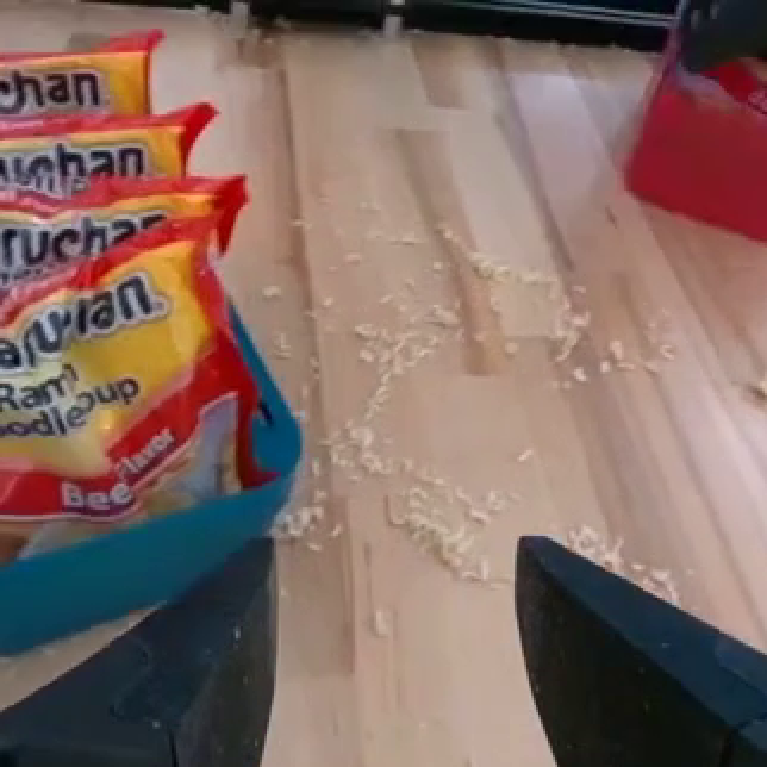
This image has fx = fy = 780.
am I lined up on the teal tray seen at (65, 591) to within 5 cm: no
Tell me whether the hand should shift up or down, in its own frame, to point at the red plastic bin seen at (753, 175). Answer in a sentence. Shift up.
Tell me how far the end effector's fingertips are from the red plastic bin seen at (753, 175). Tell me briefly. Approximately 42.1 cm.
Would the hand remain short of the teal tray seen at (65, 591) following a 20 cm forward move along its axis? no
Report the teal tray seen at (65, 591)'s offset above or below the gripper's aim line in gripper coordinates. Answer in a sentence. The gripper should go 6.9 cm down.
